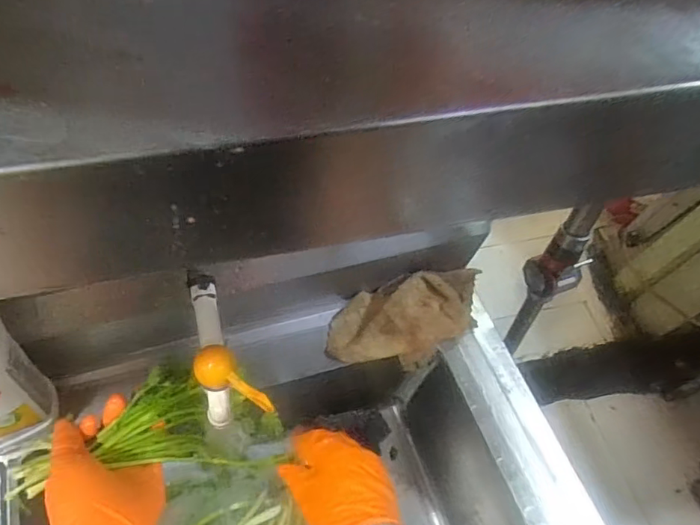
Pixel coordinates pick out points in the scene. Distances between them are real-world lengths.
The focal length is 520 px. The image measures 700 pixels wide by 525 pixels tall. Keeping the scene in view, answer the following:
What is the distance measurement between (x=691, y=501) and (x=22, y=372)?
5.149 feet

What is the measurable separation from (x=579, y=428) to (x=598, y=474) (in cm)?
12.1

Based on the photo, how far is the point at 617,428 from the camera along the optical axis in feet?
4.87

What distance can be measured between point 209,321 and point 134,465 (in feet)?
0.43

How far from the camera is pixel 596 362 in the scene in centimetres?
169.0

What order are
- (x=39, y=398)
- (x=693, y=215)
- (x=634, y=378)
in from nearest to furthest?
(x=39, y=398)
(x=693, y=215)
(x=634, y=378)

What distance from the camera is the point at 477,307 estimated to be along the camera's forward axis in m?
0.68

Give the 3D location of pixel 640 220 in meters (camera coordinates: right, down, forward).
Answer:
(0.799, -0.113, 1.589)

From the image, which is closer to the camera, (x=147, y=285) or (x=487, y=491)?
(x=147, y=285)

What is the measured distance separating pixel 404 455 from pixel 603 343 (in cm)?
99.0

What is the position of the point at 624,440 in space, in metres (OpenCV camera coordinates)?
(0.711, 0.472, 1.470)

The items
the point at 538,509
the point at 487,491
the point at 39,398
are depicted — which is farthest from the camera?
the point at 487,491

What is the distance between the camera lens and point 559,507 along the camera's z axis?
22.78 inches

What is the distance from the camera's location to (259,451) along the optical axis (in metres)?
0.61

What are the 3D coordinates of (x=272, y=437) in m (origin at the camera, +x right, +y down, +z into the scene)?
(-0.098, 0.216, 0.631)

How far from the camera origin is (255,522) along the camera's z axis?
0.66 metres

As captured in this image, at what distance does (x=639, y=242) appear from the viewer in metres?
1.58

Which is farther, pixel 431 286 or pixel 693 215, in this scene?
pixel 693 215

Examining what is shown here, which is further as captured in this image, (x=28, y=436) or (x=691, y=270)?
(x=691, y=270)

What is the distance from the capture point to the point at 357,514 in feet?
1.44

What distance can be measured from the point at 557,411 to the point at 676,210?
59.8cm

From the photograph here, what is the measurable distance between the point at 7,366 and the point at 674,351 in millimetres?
1629

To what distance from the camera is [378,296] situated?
0.66 meters
